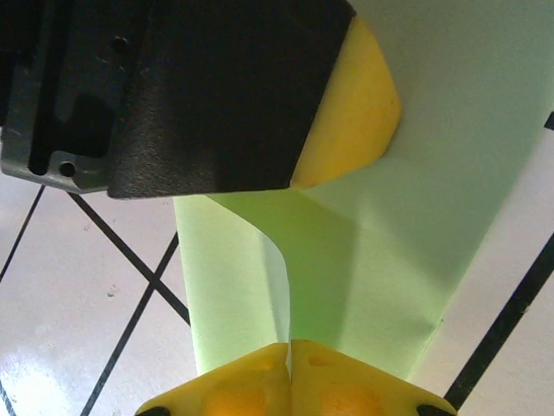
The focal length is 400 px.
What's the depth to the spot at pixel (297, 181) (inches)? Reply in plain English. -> Maybe 3.3 inches.
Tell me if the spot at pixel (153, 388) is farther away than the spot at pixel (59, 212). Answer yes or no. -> No.
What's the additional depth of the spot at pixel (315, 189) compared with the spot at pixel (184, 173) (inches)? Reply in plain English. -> Approximately 1.7 inches.
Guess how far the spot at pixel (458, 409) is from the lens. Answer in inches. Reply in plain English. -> Somewhere near 3.5 inches.
